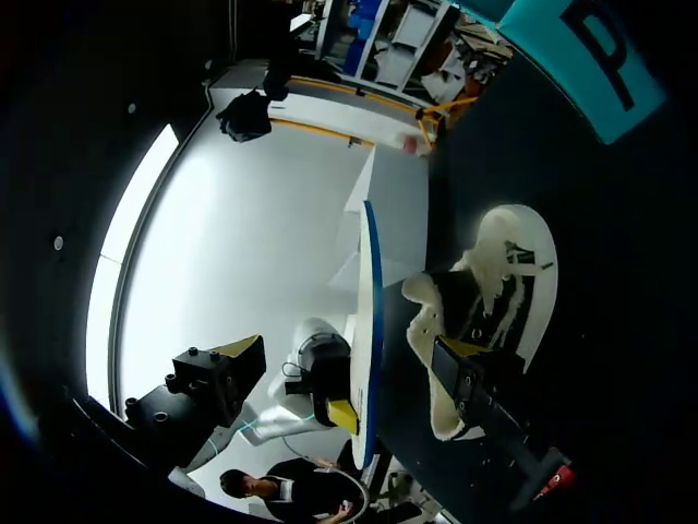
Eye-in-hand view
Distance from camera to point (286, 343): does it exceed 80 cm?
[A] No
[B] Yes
B
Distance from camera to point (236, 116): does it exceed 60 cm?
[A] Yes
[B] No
A
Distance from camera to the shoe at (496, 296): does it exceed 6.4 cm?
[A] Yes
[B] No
A
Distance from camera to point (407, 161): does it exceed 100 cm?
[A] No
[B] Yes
A
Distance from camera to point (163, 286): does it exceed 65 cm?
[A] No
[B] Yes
B
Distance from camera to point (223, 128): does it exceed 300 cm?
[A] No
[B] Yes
A
